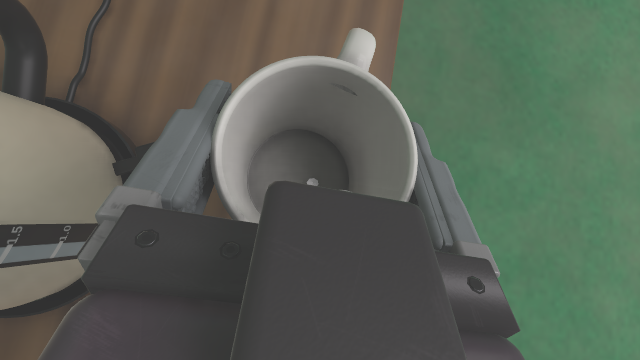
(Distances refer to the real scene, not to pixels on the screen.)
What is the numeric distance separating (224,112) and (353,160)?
9.9 cm

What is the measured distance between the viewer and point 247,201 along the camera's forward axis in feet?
0.535

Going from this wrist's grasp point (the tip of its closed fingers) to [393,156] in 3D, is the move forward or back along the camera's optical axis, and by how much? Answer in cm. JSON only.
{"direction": "back", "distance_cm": 2.1}

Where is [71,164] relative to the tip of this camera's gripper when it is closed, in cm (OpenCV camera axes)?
(-16.0, 1.8, 4.1)

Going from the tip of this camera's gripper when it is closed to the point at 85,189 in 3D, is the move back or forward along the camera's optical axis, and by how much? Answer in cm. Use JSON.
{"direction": "forward", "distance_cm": 4.9}

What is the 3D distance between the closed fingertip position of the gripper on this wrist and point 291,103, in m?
0.017

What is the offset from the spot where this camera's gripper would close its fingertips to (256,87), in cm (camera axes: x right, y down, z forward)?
(-2.2, -0.8, -3.8)

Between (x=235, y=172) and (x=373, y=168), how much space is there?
0.232ft

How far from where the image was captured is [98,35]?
0.291m

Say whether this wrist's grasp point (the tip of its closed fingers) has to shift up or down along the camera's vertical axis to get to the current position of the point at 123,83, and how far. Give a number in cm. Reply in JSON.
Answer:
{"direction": "up", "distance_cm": 6.4}

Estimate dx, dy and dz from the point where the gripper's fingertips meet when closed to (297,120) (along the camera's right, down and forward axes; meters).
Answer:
(-0.011, -0.008, 0.030)

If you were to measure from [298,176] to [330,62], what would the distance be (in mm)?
95

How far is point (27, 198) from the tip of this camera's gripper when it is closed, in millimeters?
159

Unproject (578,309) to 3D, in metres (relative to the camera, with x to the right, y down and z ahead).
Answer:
(1.021, 0.511, 1.192)

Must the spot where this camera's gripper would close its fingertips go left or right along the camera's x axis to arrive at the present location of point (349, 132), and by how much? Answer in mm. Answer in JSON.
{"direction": "right", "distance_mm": 20}

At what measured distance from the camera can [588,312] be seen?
1198 millimetres

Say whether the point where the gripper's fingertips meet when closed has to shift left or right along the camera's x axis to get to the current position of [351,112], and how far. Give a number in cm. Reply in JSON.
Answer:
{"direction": "right", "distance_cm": 1.9}

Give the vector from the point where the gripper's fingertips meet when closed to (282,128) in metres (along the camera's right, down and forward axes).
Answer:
(-0.022, -0.005, 0.040)

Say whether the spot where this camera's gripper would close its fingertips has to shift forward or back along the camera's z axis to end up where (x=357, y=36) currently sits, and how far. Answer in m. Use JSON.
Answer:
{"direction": "back", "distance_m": 0.021}

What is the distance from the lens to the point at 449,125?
119.0 centimetres
